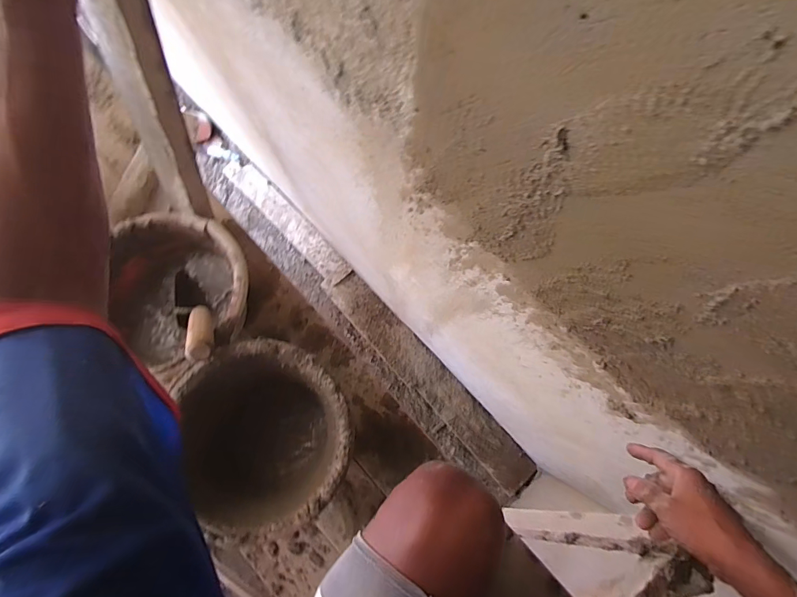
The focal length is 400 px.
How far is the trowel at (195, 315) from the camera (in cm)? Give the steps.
Opposite edges: (185, 271), (203, 360)
Physical size ≈ 13.7 cm
Size in pixels = √((203 − 185)² + (360 − 271)²) = 91 px
Distance = focal length × physical size ÷ size in pixels = 400 × 13.7 ÷ 91 = 60.2 cm
